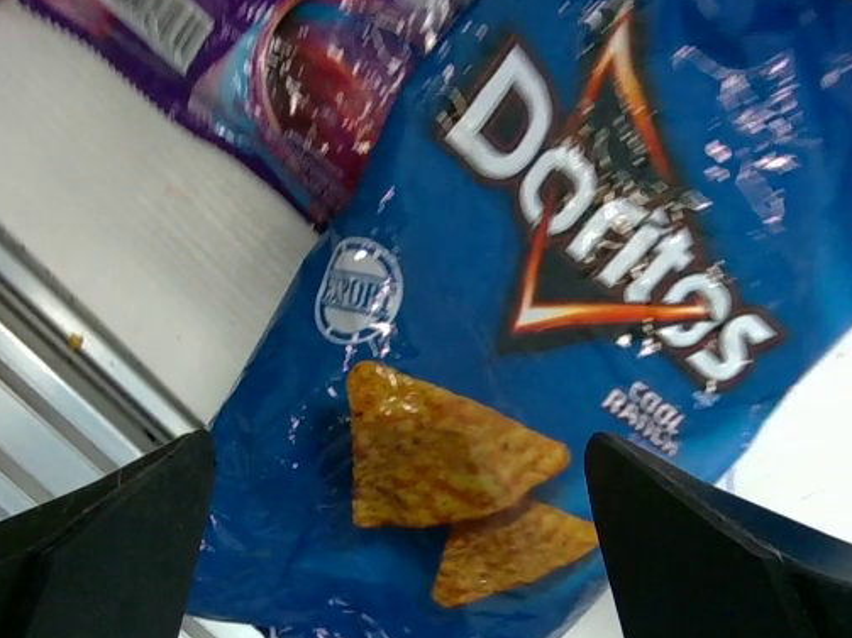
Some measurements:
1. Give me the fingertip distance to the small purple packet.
12.3 cm
